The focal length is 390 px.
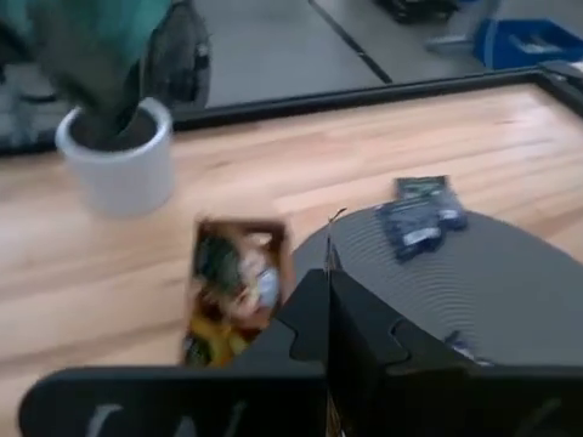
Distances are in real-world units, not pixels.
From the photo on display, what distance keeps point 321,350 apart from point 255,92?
2271 millimetres

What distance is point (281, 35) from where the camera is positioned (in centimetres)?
272.6

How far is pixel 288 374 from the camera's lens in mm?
35

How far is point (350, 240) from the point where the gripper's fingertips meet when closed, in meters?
0.29

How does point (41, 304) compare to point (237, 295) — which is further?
point (41, 304)

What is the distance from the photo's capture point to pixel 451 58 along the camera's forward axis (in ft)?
9.16

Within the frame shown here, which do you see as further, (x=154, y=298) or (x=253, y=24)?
(x=253, y=24)

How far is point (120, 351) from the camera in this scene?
0.30m

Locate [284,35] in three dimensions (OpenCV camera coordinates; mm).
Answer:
(-47, -1267, 2732)

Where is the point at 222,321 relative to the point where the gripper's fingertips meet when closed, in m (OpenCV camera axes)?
(-0.055, 0.047, 0.146)

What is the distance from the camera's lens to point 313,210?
0.42m

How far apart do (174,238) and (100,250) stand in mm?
66

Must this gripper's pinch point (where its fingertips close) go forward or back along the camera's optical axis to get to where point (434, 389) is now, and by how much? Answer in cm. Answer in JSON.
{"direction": "back", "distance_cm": 6.6}

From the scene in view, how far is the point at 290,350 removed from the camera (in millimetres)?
63

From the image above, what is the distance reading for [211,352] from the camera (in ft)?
0.77

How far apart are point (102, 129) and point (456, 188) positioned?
1.258ft

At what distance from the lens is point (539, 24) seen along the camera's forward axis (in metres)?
2.83

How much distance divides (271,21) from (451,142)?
272.3 cm

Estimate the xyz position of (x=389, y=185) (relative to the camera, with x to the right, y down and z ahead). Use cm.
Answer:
(11.4, -3.9, 46.0)

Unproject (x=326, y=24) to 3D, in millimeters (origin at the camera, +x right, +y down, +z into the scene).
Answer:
(257, -1442, 2930)

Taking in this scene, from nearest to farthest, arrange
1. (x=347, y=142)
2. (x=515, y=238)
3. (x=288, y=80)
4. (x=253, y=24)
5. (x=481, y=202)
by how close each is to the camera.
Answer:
(x=515, y=238), (x=481, y=202), (x=347, y=142), (x=288, y=80), (x=253, y=24)

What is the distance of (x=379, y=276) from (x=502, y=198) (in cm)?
20.8

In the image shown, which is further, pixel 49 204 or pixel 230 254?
pixel 49 204

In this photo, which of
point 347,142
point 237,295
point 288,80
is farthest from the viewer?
point 288,80

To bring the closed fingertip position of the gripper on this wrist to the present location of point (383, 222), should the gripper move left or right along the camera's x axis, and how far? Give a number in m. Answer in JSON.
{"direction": "right", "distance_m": 0.086}

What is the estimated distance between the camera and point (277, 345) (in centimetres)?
6.5

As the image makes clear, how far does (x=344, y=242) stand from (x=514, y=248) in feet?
0.60
